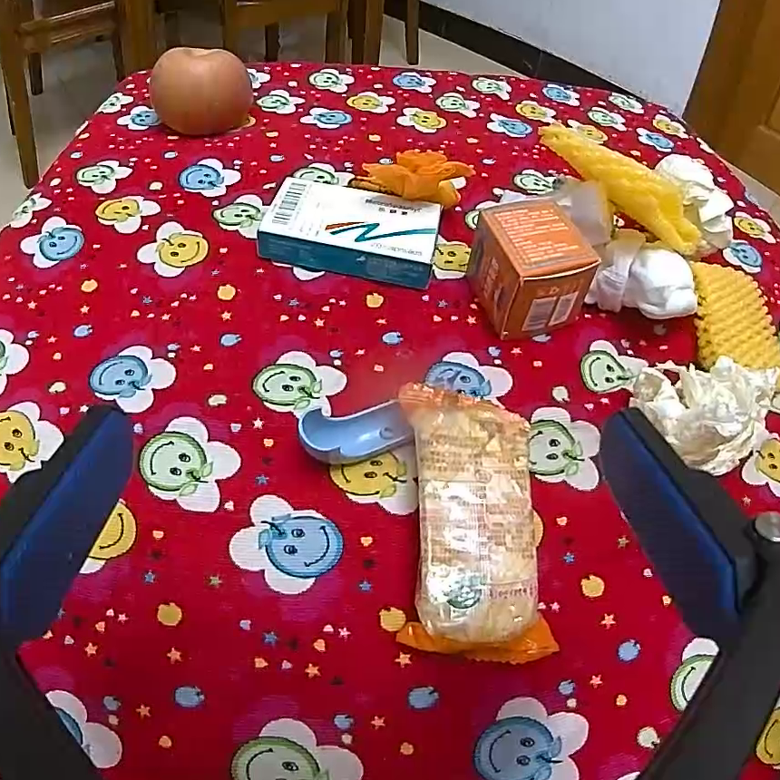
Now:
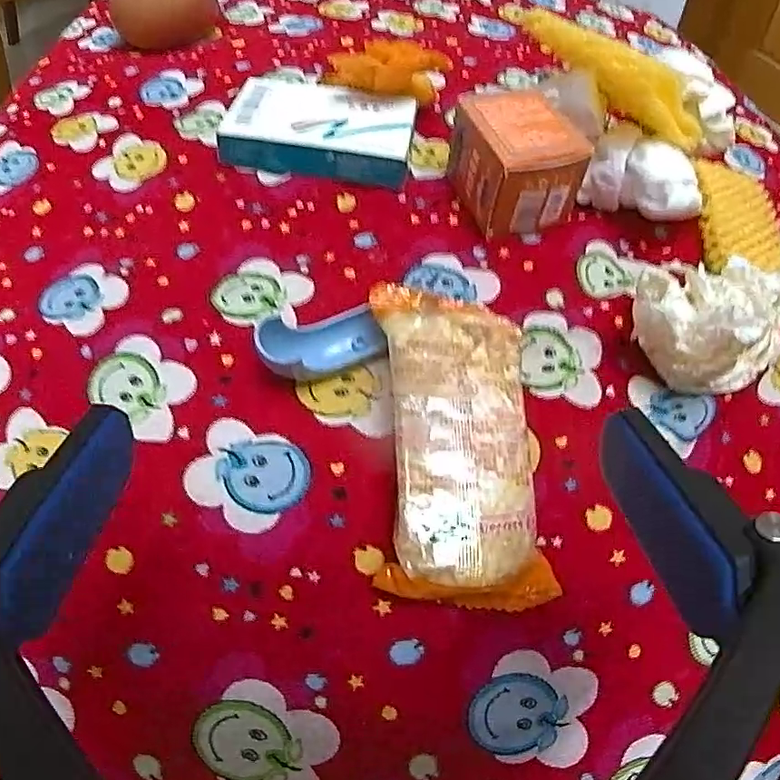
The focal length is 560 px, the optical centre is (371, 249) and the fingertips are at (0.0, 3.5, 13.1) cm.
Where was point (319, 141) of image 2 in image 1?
[351, 243]
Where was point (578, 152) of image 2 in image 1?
[586, 262]
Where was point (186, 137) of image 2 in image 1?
[225, 228]
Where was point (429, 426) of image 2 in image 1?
[449, 508]
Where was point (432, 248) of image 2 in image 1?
[452, 347]
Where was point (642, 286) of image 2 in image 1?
[638, 384]
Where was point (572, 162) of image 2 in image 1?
[581, 270]
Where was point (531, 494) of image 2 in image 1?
[535, 566]
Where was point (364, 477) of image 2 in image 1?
[390, 549]
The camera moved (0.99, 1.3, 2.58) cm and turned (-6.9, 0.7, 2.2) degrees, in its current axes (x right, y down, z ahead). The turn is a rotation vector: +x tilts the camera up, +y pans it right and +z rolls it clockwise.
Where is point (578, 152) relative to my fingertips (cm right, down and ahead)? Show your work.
Match in image 1: (586, 262)
Lens distortion: too large to triangulate
Depth by eye ≈ 21.4 cm
Right of the camera ≈ 8.4 cm
Down from the camera ≈ -3.9 cm
From the fingertips = (right, down, depth) - fingertips = (8.4, -3.9, 21.4) - (0.0, 3.5, 13.1) = (8.4, -7.4, 8.3) cm
Between the fingers? no
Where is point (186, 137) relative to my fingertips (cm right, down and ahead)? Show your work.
Match in image 1: (225, 228)
Lens distortion: too large to triangulate
Depth by eye ≈ 27.4 cm
Right of the camera ≈ -9.6 cm
Down from the camera ≈ -5.8 cm
From the fingertips = (right, down, depth) - fingertips = (-9.6, -5.8, 27.4) - (0.0, 3.5, 13.1) = (-9.6, -9.3, 14.3) cm
Between the fingers? no
